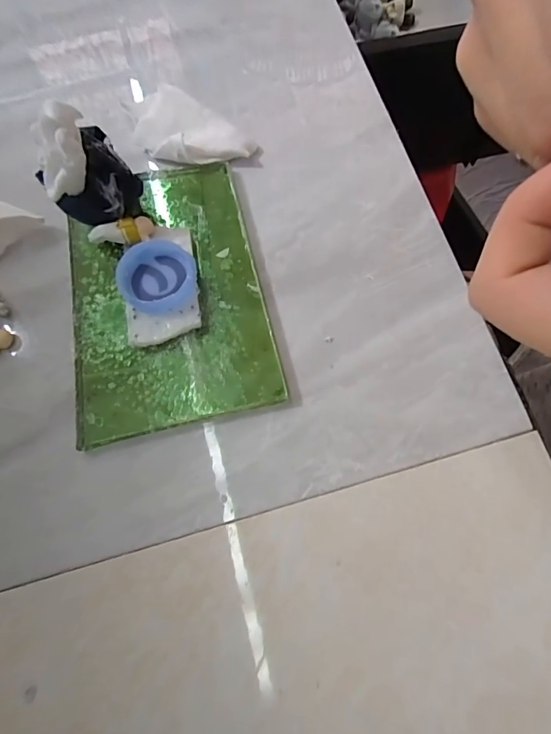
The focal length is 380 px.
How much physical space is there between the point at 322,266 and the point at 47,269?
0.342 feet

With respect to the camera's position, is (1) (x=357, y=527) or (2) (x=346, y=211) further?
(2) (x=346, y=211)

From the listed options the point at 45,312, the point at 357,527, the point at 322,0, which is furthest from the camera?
the point at 322,0

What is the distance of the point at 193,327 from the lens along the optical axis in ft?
0.442

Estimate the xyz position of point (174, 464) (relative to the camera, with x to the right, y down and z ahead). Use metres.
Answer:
(-0.033, 0.033, 0.128)

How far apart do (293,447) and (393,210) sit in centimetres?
10.3

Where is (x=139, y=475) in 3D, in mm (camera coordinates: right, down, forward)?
(-44, 36, 128)

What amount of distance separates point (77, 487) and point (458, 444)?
126 mm

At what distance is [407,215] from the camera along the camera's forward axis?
152mm

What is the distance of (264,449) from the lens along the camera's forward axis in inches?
4.98

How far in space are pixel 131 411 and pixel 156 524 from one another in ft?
0.122

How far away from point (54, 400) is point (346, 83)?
18.1cm

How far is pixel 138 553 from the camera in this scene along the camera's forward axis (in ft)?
0.387

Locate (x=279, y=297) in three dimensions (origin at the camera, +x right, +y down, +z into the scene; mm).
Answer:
(2, -26, 144)

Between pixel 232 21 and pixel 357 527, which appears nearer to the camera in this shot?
pixel 357 527

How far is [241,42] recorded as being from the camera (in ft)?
0.614

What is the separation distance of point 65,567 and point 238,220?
13.1 cm

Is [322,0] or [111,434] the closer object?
[111,434]

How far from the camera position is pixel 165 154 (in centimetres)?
16.3

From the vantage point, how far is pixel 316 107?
17.2 cm

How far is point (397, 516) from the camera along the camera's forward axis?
0.119 meters

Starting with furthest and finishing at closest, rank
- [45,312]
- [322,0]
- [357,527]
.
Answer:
[322,0] > [45,312] > [357,527]

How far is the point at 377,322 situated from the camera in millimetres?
139
